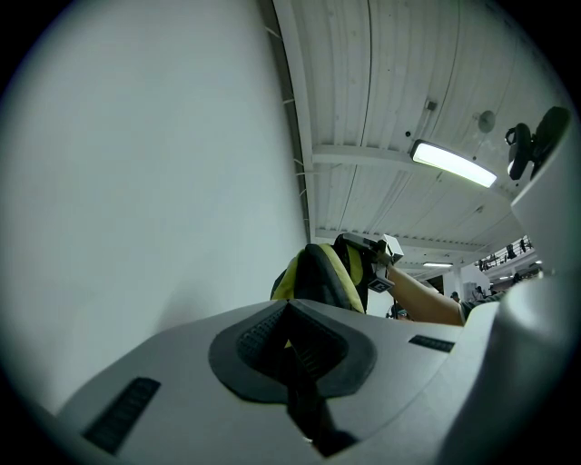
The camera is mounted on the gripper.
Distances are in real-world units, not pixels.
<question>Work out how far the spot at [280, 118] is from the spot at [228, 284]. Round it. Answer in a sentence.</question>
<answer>I'd say 47 inches.</answer>
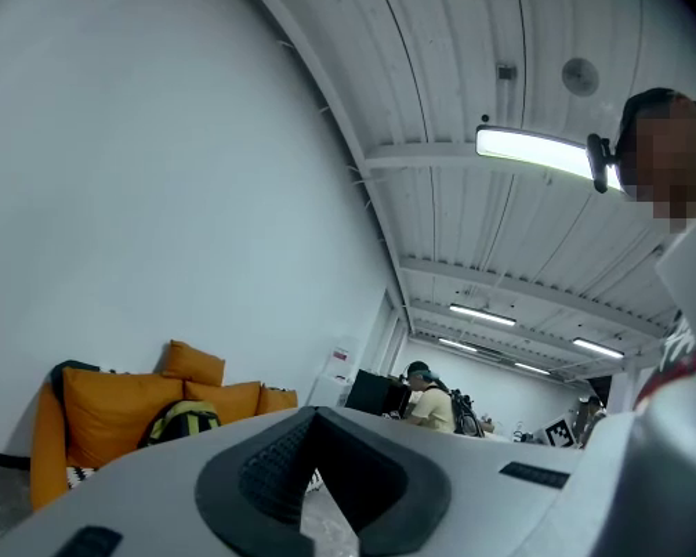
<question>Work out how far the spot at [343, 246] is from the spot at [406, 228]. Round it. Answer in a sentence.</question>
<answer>I'd say 46 inches.</answer>
